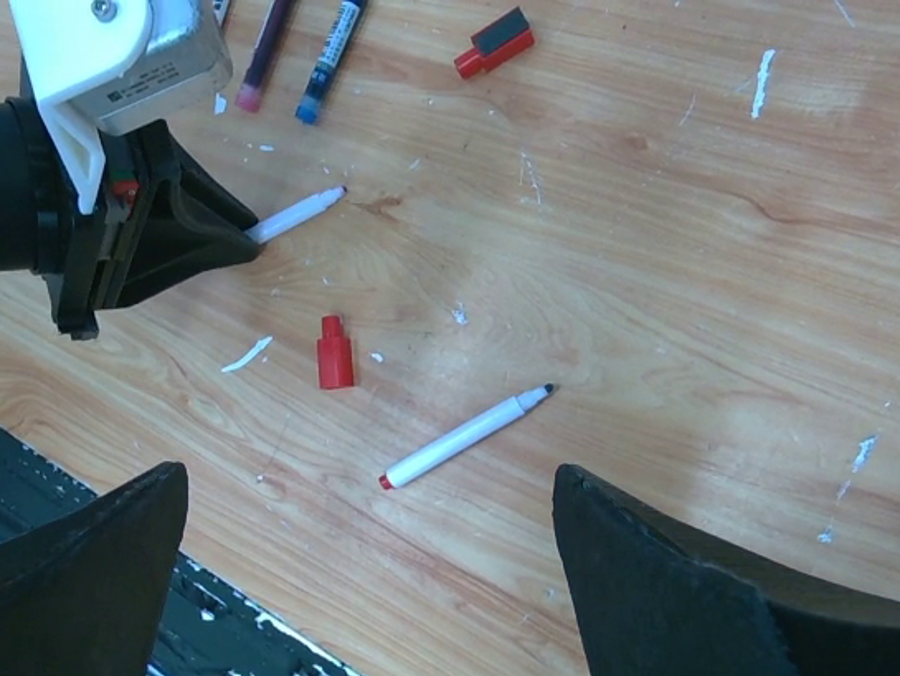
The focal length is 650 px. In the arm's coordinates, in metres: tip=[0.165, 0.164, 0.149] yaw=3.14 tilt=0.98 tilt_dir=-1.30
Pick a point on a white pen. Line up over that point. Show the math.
White pen: at (512, 409)
Spot straight below the gripper: (481, 456)
Offset right in the image ≈ 0.015 m
Offset up in the image ≈ 0.020 m
Image right, in the arm's axes = (cos(yaw), sin(yaw)) = (cos(3.14), sin(3.14)) = (-1.000, 0.002)
Image up, in the arm's axes = (-sin(yaw), cos(yaw)) = (-0.002, -1.000)
Move = offset right × image right + offset up × image up = 0.015 × (-1.000, 0.002) + 0.020 × (-0.002, -1.000) = (-0.015, -0.020) m
Goal = tip + move = (0.165, 0.164) + (-0.015, -0.020) = (0.150, 0.144) m
Length of the move = √((-0.015)² + (-0.020)²) = 0.025 m
Lined up already (within 0.02 m)? 0.025 ≥ 0.02, so no
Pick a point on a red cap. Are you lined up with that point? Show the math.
Red cap: at (332, 347)
Spot straight below the gripper: (481, 456)
Offset right in the image ≈ -0.066 m
Offset up in the image ≈ 0.049 m
Image right, in the arm's axes = (cos(yaw), sin(yaw)) = (cos(3.14), sin(3.14)) = (-1.000, 0.002)
Image up, in the arm's axes = (-sin(yaw), cos(yaw)) = (-0.002, -1.000)
Move = offset right × image right + offset up × image up = -0.066 × (-1.000, 0.002) + 0.049 × (-0.002, -1.000) = (0.066, -0.049) m
Goal = tip + move = (0.165, 0.164) + (0.066, -0.049) = (0.231, 0.115) m
Length of the move = √(0.066² + (-0.049)²) = 0.082 m
Lined up (within 0.02 m)? 0.082 ≥ 0.02, so no
